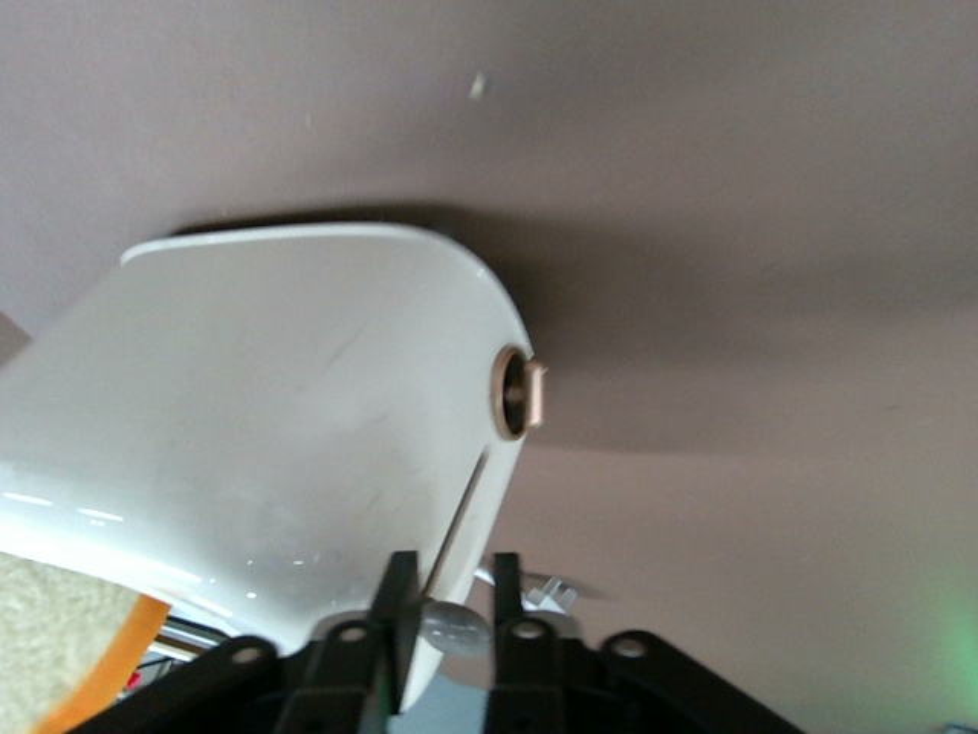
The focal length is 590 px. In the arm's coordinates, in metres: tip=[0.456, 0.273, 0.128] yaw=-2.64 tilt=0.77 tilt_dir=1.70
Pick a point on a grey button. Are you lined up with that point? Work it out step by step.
Grey button: at (454, 627)
Where the gripper would land if lowered vertically: (582, 264)
Gap right in the picture ≈ -0.001 m
Gap up in the picture ≈ -0.028 m
Picture right, in the arm's axes = (cos(yaw), sin(yaw)) = (cos(-2.64), sin(-2.64)) = (-0.877, -0.481)
Picture up, in the arm's axes = (-sin(yaw), cos(yaw)) = (0.481, -0.877)
Move = gap right * picture right + gap up * picture up = -0.001 * (-0.877, -0.481) + (-0.028) * (0.481, -0.877) = (-0.013, 0.025) m
Goal = tip + move = (0.456, 0.273) + (-0.013, 0.025) = (0.443, 0.298) m
Length of the move = sqrt((-0.013)^2 + 0.025^2) = 0.028 m
Lined up (within 0.02 m)? 0.028 >= 0.02, so no
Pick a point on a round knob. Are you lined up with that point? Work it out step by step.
Round knob: at (520, 393)
Where the gripper would land if lowered vertically: (582, 264)
Gap right in the picture ≈ -0.013 m
Gap up in the picture ≈ -0.038 m
Picture right, in the arm's axes = (cos(yaw), sin(yaw)) = (cos(-2.64), sin(-2.64)) = (-0.877, -0.481)
Picture up, in the arm's axes = (-sin(yaw), cos(yaw)) = (0.481, -0.877)
Move = gap right * picture right + gap up * picture up = -0.013 * (-0.877, -0.481) + (-0.038) * (0.481, -0.877) = (-0.007, 0.040) m
Goal = tip + move = (0.456, 0.273) + (-0.007, 0.040) = (0.449, 0.313) m
Length of the move = sqrt((-0.007)^2 + 0.040^2) = 0.041 m
Lined up (within 0.02 m)? 0.041 >= 0.02, so no
